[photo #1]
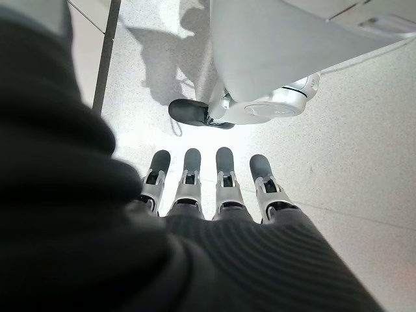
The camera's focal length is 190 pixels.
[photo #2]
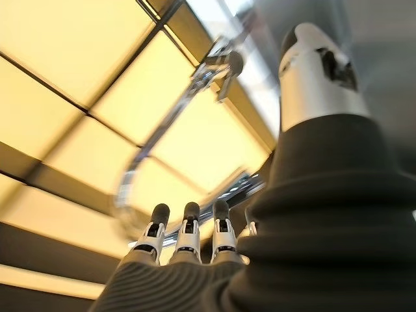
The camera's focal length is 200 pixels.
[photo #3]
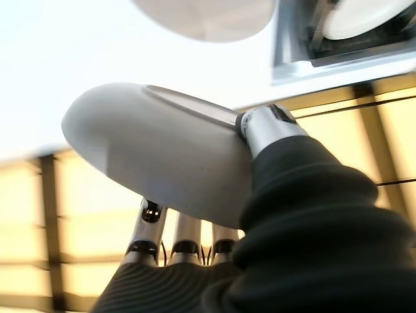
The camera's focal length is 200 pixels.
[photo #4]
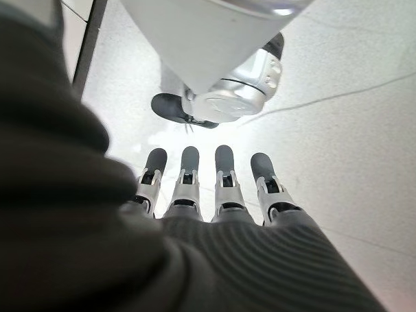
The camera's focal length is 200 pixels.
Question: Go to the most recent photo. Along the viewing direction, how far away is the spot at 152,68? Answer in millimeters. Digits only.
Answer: 488

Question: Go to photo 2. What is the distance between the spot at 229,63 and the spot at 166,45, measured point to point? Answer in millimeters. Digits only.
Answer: 147

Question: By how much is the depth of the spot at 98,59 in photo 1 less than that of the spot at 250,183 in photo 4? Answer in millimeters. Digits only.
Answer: 159

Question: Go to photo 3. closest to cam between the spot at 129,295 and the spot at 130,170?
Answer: spot at 129,295

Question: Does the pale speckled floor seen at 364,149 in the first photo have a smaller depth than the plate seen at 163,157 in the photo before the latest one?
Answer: no

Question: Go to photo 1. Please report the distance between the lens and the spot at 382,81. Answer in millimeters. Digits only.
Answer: 489

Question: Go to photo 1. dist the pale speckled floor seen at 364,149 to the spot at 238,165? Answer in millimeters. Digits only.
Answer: 343

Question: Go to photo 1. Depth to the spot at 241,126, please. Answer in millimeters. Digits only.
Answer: 513

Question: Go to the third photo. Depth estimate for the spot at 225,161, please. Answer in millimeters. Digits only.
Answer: 91

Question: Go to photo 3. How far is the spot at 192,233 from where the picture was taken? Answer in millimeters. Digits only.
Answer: 106

